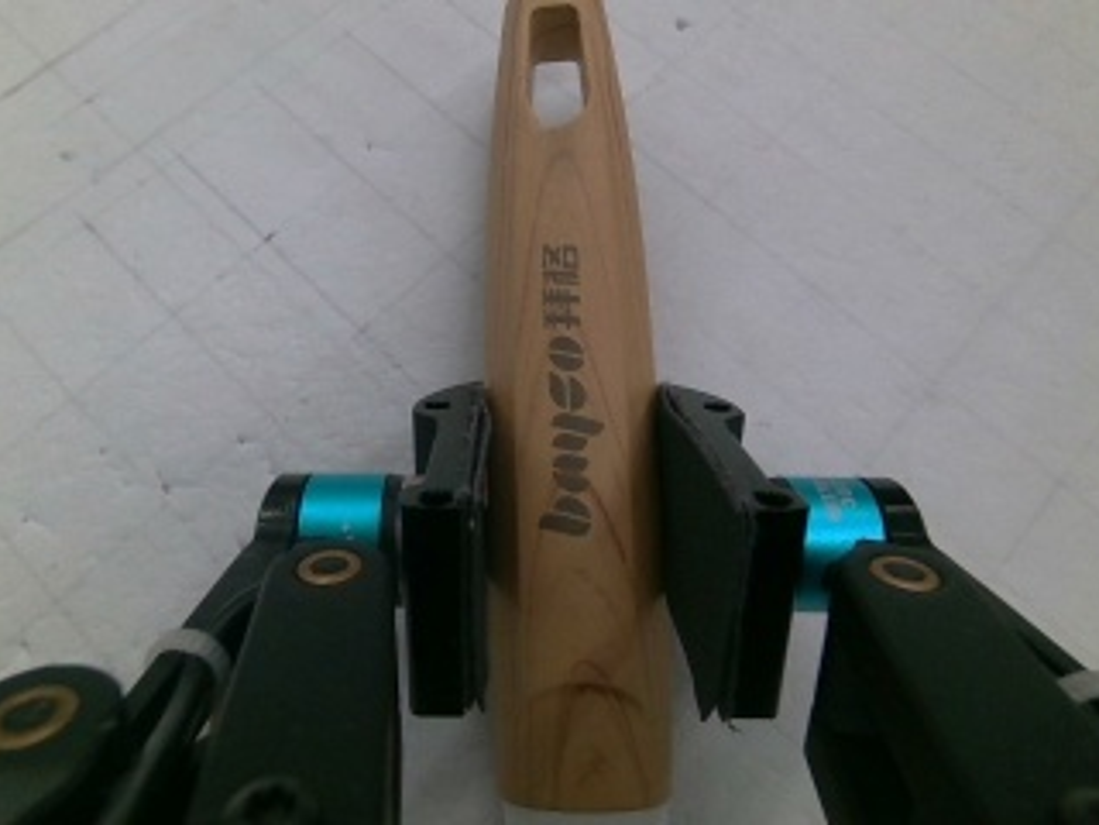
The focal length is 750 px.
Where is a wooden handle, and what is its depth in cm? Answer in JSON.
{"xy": [575, 617], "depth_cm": 8.1}
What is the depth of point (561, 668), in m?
0.081
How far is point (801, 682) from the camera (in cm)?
9.5
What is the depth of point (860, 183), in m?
0.133
